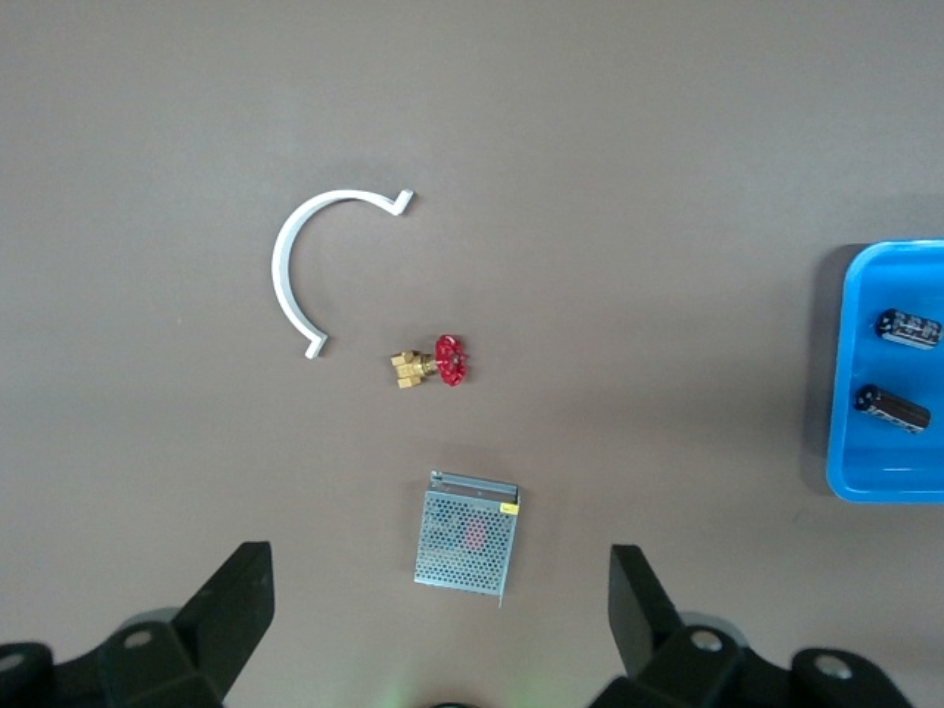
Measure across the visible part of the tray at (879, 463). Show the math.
Physical size ≈ 26.2 cm
Edge pixels: (885, 242), (885, 502)
Size in the image = 502 - 242 = 260 px
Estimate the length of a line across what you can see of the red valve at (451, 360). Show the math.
Physical size ≈ 5.0 cm
Edge pixels: (451, 335), (451, 385)
Size in the image = 385 - 335 = 50 px
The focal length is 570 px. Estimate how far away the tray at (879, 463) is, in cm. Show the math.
Distance = focal length · physical size / size in the image = 570 · 26.2 / 260 = 57.4 cm
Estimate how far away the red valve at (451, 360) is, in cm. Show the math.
Distance = focal length · physical size / size in the image = 570 · 5.0 / 50 = 57.0 cm
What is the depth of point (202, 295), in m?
0.611
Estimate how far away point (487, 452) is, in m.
0.627
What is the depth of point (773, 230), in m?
0.563
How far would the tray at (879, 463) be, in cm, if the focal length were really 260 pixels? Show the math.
Distance = focal length · physical size / size in the image = 260 · 26.2 / 260 = 26.2 cm
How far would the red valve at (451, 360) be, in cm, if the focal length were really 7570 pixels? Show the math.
Distance = focal length · physical size / size in the image = 7570 · 5.0 / 50 = 757.0 cm
